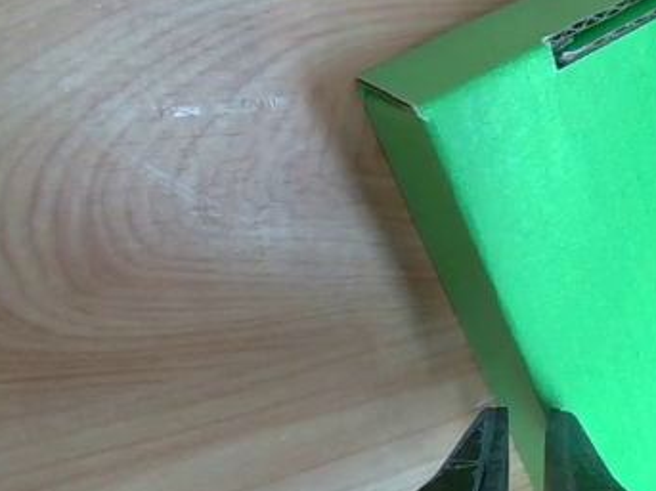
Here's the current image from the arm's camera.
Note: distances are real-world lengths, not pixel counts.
How far apart, point to point, are the point at (2, 226) and the point at (477, 232)?

0.06 m

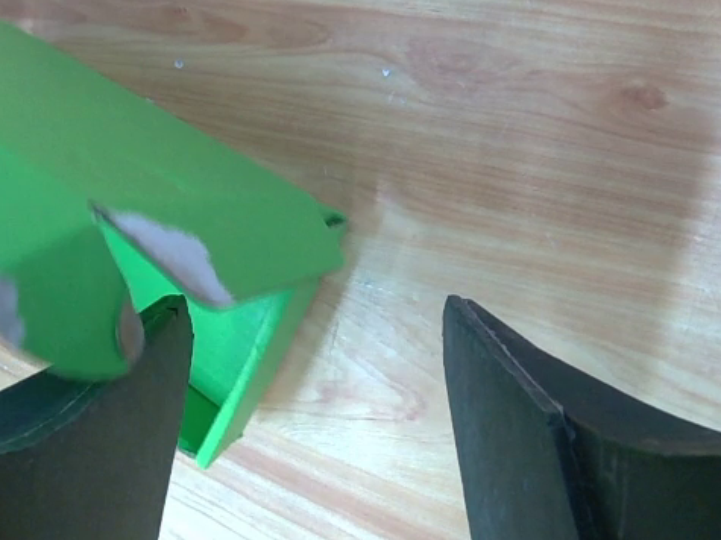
How far apart, point to point, are the point at (527, 257) and the point at (653, 472)?

0.12 m

